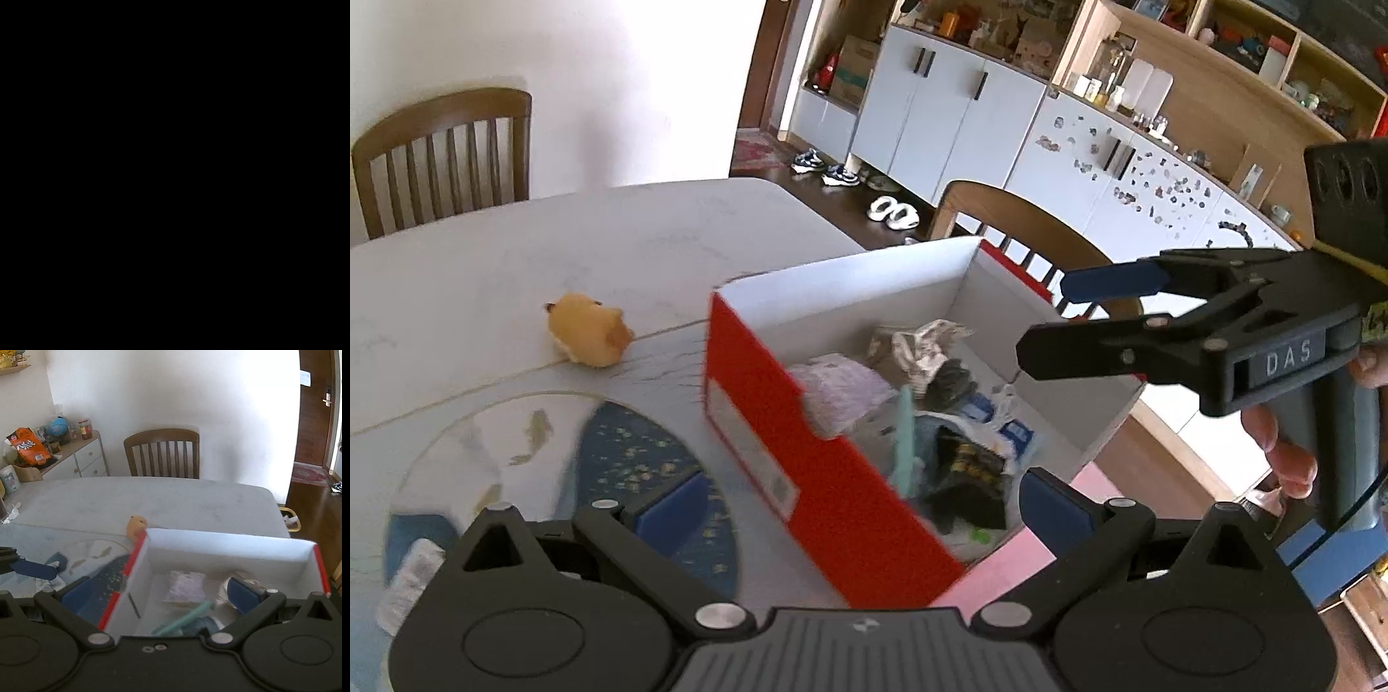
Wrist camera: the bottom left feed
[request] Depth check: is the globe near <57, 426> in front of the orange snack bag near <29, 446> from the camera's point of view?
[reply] no
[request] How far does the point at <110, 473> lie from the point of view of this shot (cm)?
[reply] 133.2 cm
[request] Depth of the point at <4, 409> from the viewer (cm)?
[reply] 77.7 cm
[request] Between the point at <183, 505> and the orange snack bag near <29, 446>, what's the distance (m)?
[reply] 0.700 m
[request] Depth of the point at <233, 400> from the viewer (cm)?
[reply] 94.7 cm
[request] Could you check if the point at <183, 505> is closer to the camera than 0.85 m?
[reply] yes
